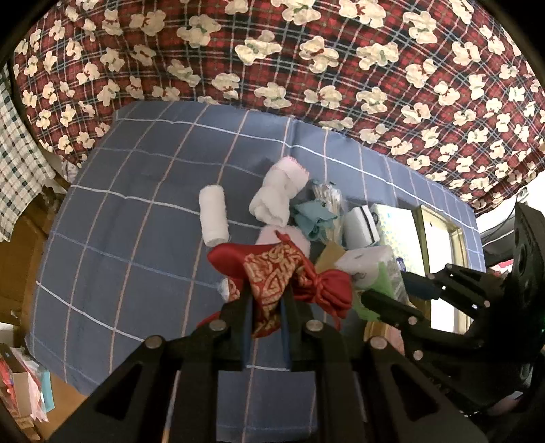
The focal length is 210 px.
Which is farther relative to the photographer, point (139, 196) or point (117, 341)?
point (139, 196)

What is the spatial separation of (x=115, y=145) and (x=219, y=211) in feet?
0.893

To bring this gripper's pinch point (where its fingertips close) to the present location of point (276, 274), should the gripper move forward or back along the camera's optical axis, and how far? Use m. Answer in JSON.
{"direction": "back", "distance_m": 0.019}

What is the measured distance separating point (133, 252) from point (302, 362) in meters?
0.260

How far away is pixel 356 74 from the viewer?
270 millimetres

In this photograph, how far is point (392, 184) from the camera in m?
0.409

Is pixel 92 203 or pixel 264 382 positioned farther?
pixel 92 203

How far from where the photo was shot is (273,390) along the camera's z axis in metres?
0.208

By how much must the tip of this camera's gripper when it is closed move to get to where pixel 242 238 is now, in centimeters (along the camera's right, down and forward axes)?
(-3.3, -2.7, 15.1)

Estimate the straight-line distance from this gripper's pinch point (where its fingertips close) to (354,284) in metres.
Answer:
0.077

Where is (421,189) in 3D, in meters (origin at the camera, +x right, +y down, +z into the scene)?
(0.423, -0.117, 0.443)

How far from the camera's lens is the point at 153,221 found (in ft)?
0.854

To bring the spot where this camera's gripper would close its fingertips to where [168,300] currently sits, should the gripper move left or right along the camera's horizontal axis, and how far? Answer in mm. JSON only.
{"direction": "left", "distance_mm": 121}

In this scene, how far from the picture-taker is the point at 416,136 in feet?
1.225

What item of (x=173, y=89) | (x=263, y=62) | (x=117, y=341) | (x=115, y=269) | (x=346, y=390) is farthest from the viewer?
(x=173, y=89)

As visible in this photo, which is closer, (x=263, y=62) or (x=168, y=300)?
(x=168, y=300)

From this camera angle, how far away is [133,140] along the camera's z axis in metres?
0.309

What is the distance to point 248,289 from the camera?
104 millimetres

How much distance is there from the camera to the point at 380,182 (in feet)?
1.310

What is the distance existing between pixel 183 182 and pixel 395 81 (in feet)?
1.397

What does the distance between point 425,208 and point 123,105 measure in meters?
0.763

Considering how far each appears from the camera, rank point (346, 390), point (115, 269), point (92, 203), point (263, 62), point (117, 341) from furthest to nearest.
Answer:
point (263, 62)
point (92, 203)
point (115, 269)
point (117, 341)
point (346, 390)

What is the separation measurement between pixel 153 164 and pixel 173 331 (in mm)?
259

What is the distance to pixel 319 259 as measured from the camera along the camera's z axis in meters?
0.254

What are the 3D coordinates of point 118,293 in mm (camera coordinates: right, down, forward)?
(-192, 79, 211)

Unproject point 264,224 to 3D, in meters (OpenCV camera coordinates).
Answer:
(-0.003, -0.012, 0.298)

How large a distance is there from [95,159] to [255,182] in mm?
314
